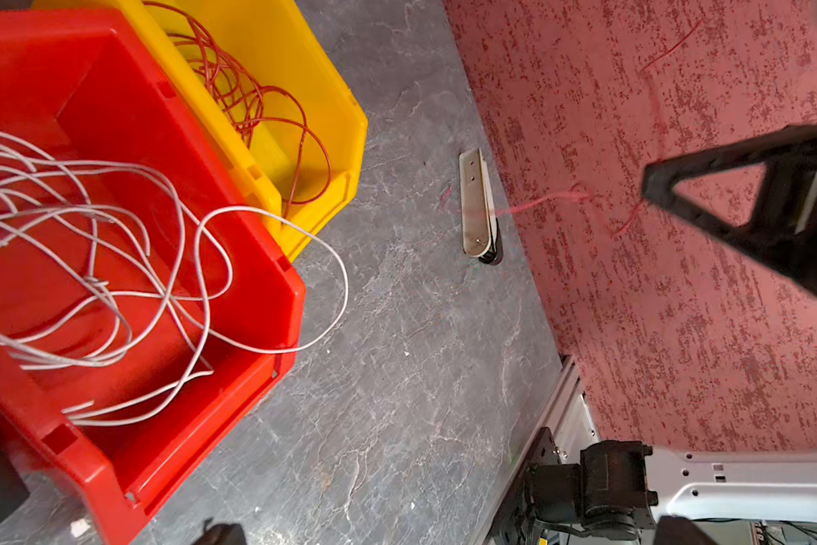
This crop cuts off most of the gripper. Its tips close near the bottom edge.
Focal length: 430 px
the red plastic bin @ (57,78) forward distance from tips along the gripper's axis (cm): 14.6
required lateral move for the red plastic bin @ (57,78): left
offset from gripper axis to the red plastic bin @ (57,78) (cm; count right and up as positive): -17.2, 8.3
